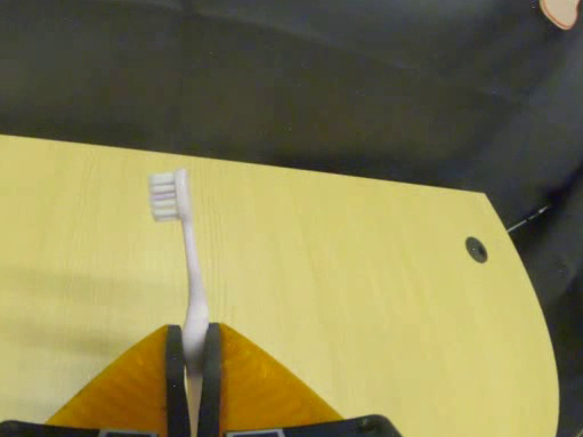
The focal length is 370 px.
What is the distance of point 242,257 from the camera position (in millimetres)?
398

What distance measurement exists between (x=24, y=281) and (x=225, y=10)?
40.5 cm

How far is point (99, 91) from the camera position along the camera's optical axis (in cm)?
40.2

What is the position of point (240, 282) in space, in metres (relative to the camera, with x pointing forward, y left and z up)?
(0.377, 0.051, -0.077)

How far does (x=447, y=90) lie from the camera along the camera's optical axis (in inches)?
21.67

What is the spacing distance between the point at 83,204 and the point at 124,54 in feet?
0.73

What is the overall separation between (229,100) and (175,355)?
42.9 cm

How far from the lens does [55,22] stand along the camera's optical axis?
303mm

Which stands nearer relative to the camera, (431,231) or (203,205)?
(203,205)

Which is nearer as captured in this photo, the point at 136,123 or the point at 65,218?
the point at 65,218

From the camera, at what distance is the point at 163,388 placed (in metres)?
0.09

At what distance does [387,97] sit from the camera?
1.762ft

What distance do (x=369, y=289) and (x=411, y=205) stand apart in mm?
216

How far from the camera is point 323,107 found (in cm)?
52.0

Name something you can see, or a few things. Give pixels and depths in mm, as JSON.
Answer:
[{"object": "slim white toothbrush", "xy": [196, 309], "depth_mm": 142}]

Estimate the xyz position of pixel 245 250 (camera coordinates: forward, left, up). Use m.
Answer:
(0.405, 0.050, -0.041)

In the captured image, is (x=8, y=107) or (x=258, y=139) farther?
(x=258, y=139)

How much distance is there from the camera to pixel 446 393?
381 mm
